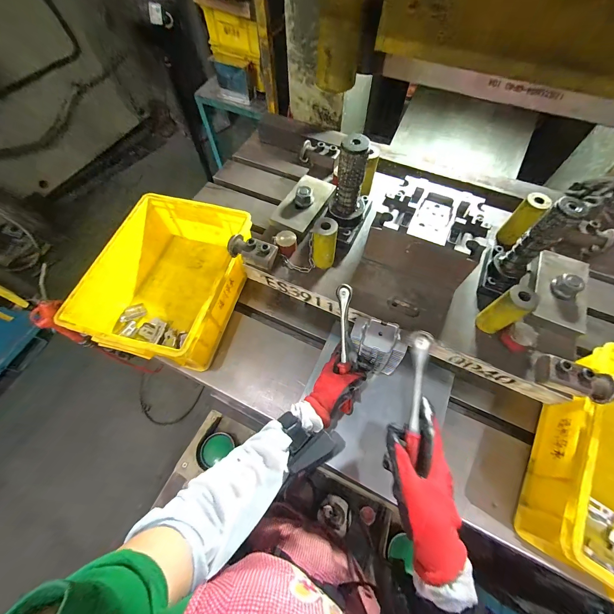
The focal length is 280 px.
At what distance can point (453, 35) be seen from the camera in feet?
0.736

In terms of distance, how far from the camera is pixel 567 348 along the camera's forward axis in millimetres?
481

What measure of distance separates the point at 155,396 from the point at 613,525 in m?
1.737

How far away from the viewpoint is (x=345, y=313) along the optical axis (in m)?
0.469

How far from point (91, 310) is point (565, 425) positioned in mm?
903

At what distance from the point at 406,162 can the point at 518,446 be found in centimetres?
72.7

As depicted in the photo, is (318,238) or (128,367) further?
(128,367)

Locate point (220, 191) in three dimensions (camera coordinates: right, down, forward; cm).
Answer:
(-25.5, -34.2, 83.3)

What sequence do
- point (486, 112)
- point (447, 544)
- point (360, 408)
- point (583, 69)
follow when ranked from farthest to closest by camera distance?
1. point (486, 112)
2. point (360, 408)
3. point (447, 544)
4. point (583, 69)

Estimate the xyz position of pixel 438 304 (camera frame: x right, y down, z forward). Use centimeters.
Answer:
(23.0, -0.4, 49.2)

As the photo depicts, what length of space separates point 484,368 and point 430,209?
286mm

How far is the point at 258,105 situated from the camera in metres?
1.235

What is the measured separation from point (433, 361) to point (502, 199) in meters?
0.512

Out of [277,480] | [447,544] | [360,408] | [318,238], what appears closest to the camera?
[447,544]

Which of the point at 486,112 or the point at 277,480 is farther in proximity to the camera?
the point at 486,112

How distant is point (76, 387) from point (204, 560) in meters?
1.734

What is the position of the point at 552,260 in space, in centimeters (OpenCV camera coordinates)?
(45.0, -8.5, 51.8)

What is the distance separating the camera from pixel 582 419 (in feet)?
1.457

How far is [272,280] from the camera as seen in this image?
55.1 centimetres

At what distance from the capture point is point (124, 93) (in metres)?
2.016

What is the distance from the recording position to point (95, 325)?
23.21 inches

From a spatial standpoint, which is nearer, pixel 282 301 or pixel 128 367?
pixel 282 301

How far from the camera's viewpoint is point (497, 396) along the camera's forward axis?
56.5cm
